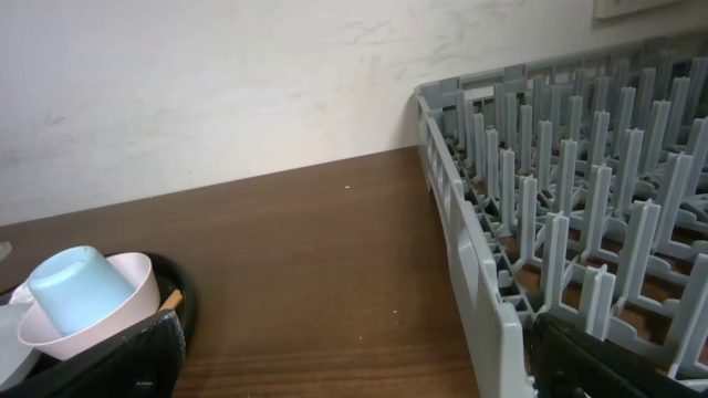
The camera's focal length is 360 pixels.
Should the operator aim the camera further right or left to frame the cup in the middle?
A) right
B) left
B) left
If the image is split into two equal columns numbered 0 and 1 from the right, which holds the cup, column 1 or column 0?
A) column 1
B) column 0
A) column 1
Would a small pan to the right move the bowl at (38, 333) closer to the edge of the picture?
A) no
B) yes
B) yes
